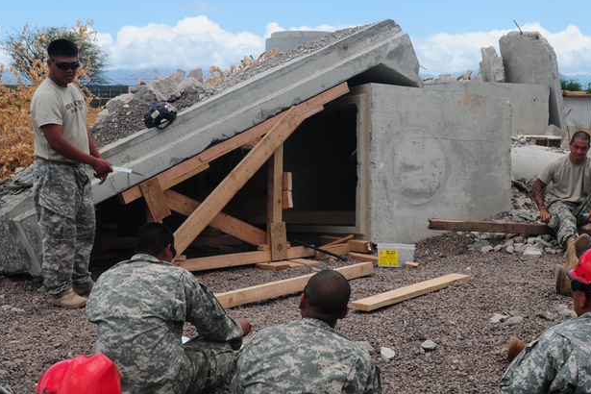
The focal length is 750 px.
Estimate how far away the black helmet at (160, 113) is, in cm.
750.4
